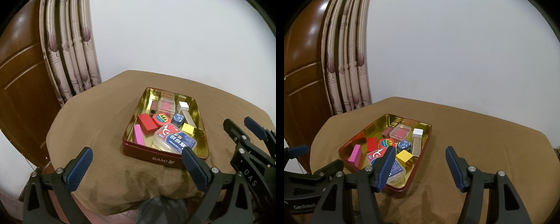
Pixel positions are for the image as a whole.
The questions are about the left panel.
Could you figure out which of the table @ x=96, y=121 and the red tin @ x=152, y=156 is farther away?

The table.

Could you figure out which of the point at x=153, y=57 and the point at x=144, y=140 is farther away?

The point at x=153, y=57.

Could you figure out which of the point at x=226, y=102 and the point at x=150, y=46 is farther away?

The point at x=150, y=46.

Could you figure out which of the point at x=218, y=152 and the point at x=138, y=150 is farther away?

The point at x=218, y=152.

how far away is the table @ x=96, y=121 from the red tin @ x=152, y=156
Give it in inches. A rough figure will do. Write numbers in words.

Seven inches.

